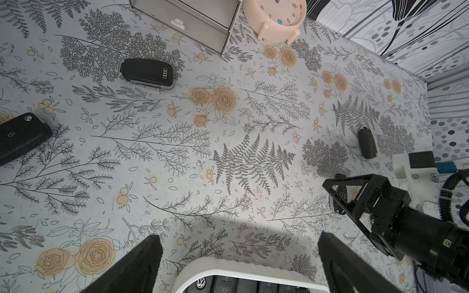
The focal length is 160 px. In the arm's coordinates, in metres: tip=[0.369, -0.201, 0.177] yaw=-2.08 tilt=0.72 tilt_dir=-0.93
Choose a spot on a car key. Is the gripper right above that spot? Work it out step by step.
Car key: at (150, 72)
Where the gripper would land: (200, 203)
Gap right in the picture ≈ -0.078 m
Gap up in the picture ≈ 0.174 m
Picture right, in the arm's axes = (cos(yaw), sin(yaw)) = (cos(-2.08), sin(-2.08)) = (-0.487, -0.873)
Picture up, in the arm's axes = (-sin(yaw), cos(yaw)) = (0.873, -0.487)
Move = gap right × picture right + gap up × picture up = -0.078 × (-0.487, -0.873) + 0.174 × (0.873, -0.487) = (0.190, -0.017) m
Goal = tip + move = (0.369, -0.201) + (0.190, -0.017) = (0.559, -0.218) m
Length of the move = √(0.190² + (-0.017)²) = 0.191 m
Lined up (within 0.02 m)? 0.191 ≥ 0.02, so no
